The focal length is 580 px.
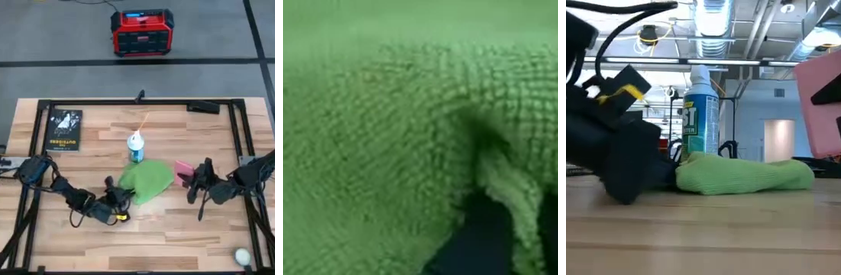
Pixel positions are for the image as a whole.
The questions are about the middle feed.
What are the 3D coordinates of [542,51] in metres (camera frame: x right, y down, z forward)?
(0.023, -0.016, 0.107)

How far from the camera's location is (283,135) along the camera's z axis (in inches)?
4.57

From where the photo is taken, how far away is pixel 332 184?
0.11m

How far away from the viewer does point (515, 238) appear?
0.09m

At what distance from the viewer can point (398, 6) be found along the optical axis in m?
0.14

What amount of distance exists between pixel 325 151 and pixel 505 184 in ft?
0.12

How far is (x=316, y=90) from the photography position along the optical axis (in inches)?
4.58

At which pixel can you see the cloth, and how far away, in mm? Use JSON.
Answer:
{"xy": [508, 186], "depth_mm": 98}

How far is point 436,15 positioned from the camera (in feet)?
0.45

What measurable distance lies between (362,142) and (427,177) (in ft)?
0.05

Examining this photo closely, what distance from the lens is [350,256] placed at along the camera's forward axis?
102 mm

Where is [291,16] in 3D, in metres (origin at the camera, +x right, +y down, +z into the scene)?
(-0.034, -0.032, 0.156)

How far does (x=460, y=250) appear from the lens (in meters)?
0.08
